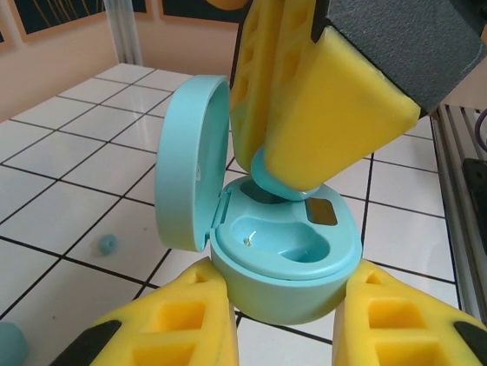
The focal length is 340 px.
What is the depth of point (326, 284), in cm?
7.4
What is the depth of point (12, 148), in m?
0.51
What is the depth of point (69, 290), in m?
0.33
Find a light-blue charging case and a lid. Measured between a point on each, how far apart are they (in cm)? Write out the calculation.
Light-blue charging case: pixel (276, 279), depth ≈ 7.4 cm
Lid: pixel (195, 129), depth ≈ 6.6 cm
Gap in the image plane ≈ 3.5 cm
Depth gap = 7.4 − 6.6 = 0.8 cm
Distance = √(gap in the image plane² + depth gap²) = √(3.5² + 0.8²) = 3.6 cm
